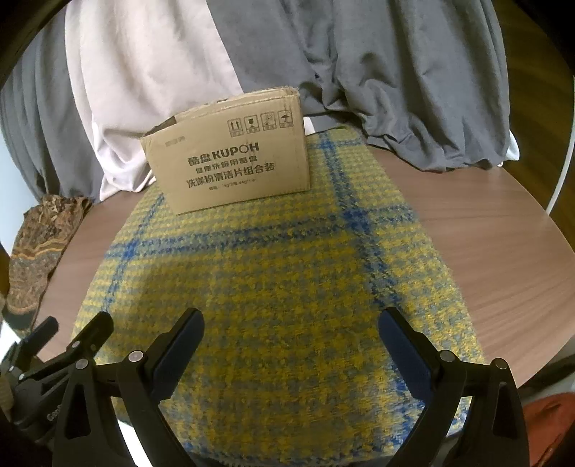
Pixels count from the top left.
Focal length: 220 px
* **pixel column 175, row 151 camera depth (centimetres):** 26
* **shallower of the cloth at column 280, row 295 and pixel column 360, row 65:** cloth at column 280, row 295
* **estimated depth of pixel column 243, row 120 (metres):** 0.24
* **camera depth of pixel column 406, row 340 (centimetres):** 8
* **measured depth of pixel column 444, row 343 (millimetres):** 152
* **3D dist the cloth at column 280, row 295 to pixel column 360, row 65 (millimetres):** 456
